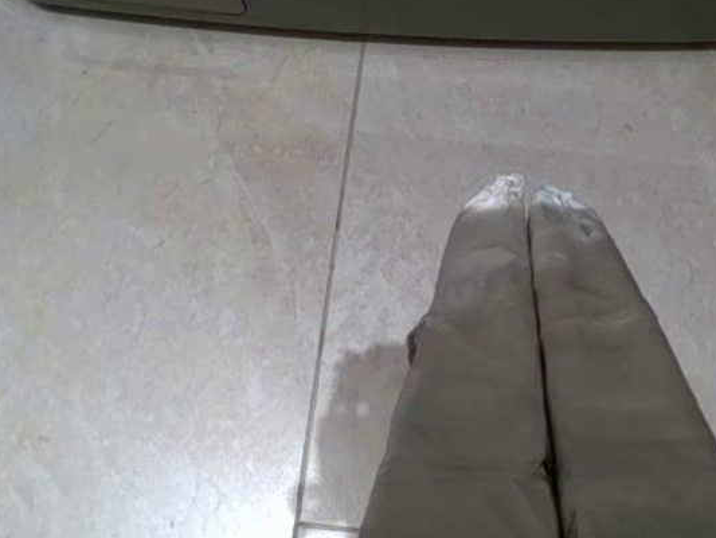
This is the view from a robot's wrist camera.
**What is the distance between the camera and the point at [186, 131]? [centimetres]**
Around 72 centimetres.

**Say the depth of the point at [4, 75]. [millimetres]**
Around 747 millimetres.

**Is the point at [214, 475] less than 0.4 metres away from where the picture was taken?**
No.

